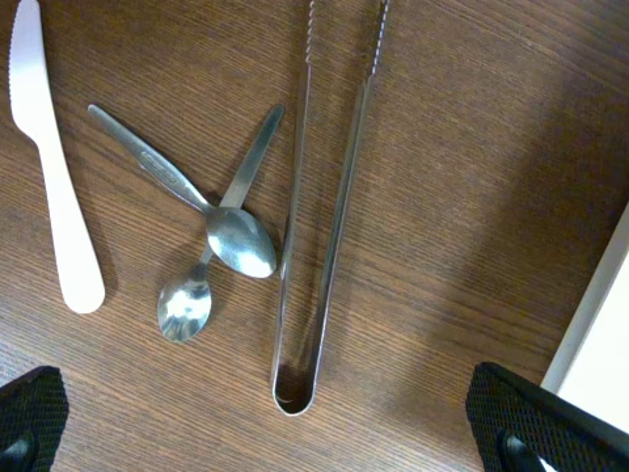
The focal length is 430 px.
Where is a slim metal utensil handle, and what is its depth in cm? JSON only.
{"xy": [292, 407], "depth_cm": 23.0}
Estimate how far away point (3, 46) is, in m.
0.231
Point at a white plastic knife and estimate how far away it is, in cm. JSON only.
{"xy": [80, 277], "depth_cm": 22.4}
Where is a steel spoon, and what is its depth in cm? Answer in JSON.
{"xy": [237, 236], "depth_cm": 22.1}
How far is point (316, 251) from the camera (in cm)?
23.3
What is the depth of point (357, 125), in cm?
23.5
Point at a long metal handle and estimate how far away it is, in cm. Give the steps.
Location: (153, 161)
Endpoints: (89, 106), (208, 210)
Size in pixels = sqrt((208 - 89)**2 + (210 - 106)**2) = 158 px
Actual size ~ 8.6 cm
Depth = focal length * actual size / size in pixels = 430 * 8.6 / 158 = 23.4 cm
